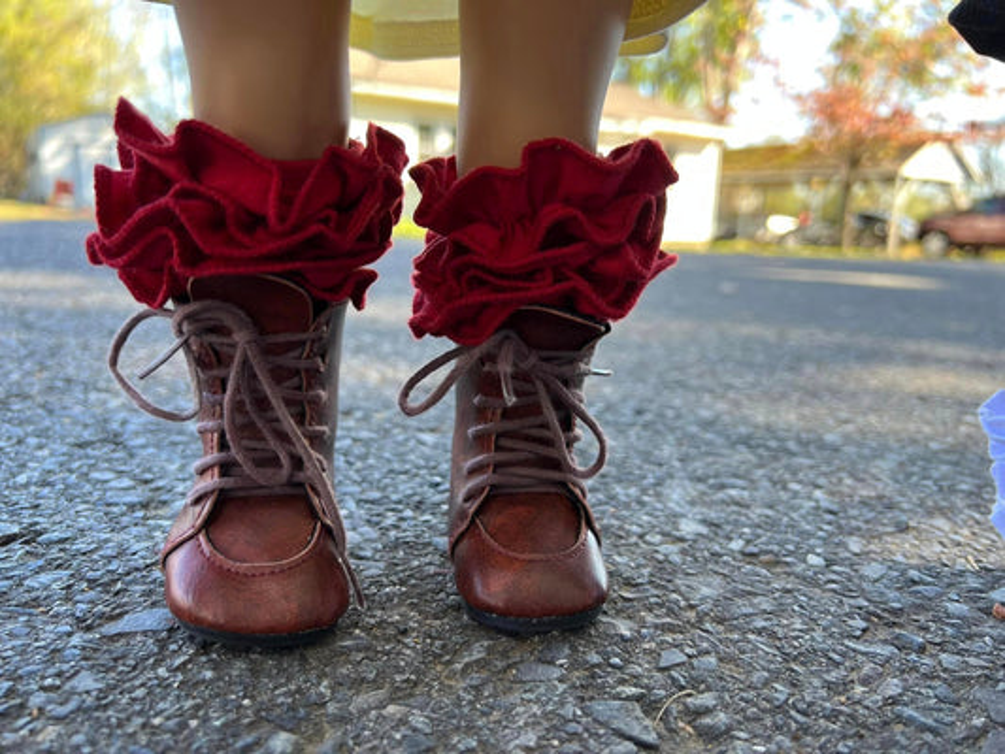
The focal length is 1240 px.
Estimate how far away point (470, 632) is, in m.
0.273
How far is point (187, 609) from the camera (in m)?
0.256
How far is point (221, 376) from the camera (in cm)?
27.0
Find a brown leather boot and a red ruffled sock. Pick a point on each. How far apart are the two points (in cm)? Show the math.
Brown leather boot: pixel (257, 464), depth ≈ 27.2 cm
Red ruffled sock: pixel (242, 210), depth ≈ 25.3 cm
Gap across the image ≈ 5.3 cm
Depth gap = 27.2 − 25.3 = 1.9 cm
Straight-line distance = √(gap across the image² + depth gap²) = √(5.3² + 1.9²) = 5.6 cm
